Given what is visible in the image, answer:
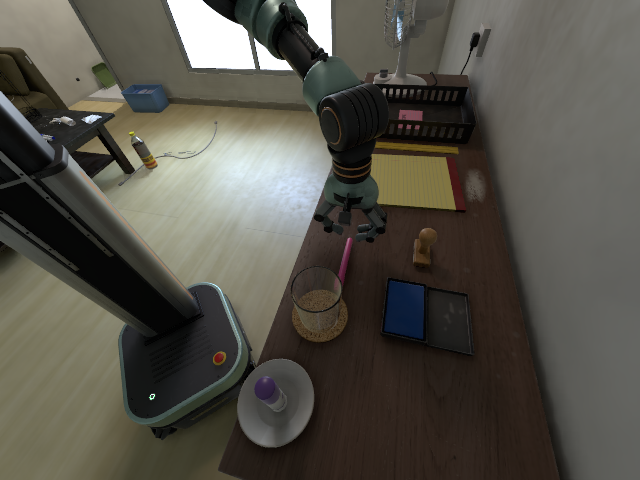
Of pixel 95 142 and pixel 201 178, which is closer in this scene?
pixel 201 178

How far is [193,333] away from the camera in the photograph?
3.445ft

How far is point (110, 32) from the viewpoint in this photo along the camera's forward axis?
264.1cm

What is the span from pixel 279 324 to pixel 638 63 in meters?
0.603

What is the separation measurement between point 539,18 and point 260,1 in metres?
0.629

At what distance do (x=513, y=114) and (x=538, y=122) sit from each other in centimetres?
14.4

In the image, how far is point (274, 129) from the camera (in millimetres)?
2547

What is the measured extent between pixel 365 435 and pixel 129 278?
78.3cm

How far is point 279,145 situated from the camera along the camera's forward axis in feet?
7.743

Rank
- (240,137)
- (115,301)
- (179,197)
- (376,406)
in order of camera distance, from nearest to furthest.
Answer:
(376,406), (115,301), (179,197), (240,137)

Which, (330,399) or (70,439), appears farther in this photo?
(70,439)

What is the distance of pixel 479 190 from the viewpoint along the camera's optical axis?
66.7 cm

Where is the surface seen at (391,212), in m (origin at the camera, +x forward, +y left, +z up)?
(0.638, -0.169, 0.065)

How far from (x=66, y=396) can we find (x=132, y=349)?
48.3cm

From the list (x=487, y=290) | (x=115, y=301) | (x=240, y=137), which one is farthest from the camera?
(x=240, y=137)

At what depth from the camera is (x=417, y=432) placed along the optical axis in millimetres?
368

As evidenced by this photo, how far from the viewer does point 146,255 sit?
80.6 cm

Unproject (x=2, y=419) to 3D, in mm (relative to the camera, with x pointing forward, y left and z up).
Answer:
(1123, 1321, -747)

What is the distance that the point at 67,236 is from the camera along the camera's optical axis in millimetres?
641

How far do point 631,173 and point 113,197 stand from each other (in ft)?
8.487

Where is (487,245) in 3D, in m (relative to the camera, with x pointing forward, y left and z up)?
(0.560, -0.348, -0.011)

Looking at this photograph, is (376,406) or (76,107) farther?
(76,107)

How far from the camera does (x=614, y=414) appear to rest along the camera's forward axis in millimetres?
288
